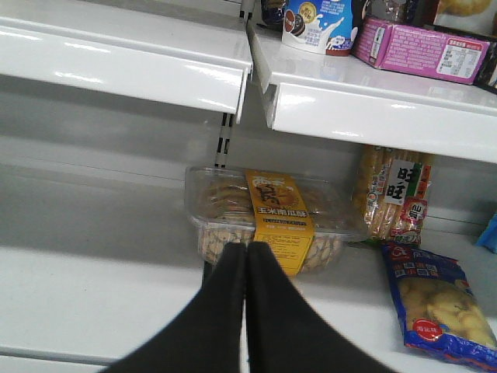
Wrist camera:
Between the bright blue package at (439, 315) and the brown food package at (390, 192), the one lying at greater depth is the brown food package.
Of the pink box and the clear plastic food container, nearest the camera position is the pink box.
